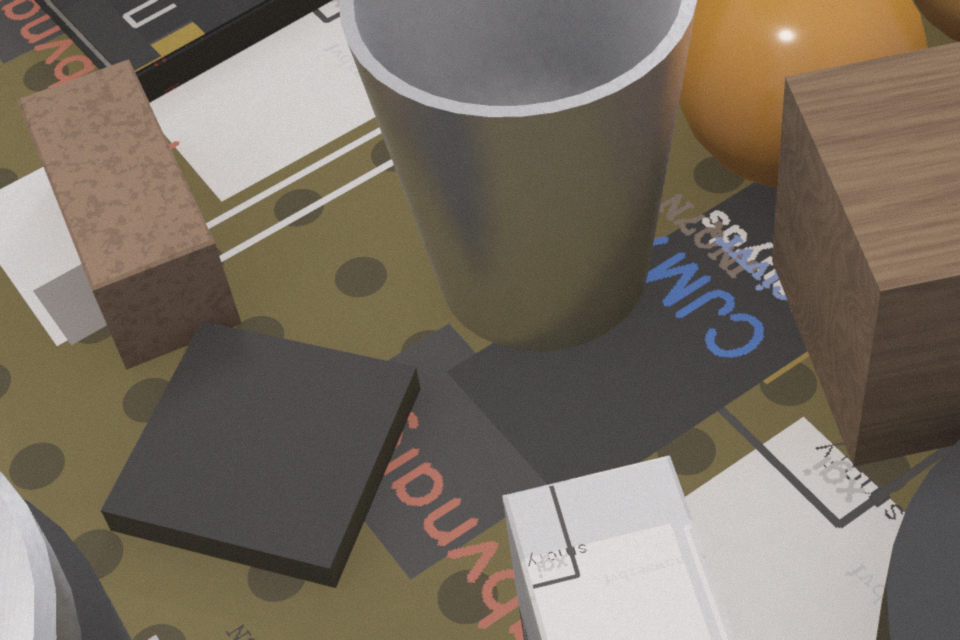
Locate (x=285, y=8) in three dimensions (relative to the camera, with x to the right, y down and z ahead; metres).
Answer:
(-0.056, -0.090, 0.478)

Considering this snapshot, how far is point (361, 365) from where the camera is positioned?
39.3 cm

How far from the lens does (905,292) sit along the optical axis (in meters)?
0.327

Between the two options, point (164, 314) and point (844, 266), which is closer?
point (844, 266)

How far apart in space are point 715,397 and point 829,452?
2.9cm

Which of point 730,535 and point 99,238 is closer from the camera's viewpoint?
point 730,535

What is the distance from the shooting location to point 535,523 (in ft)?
0.911

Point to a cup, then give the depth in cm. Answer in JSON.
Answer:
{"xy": [531, 176], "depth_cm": 34.1}

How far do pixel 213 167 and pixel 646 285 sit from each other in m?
0.124

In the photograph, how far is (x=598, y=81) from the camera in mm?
399

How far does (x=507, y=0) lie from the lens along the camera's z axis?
0.389 m

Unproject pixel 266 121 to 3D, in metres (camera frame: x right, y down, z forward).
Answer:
(-0.059, -0.055, 0.459)

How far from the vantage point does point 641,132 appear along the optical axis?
344 mm

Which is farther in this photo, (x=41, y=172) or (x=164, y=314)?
(x=41, y=172)

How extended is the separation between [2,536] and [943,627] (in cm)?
19.3

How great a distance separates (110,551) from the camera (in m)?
0.378

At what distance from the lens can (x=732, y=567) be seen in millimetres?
361

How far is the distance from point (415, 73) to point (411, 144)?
0.045 metres
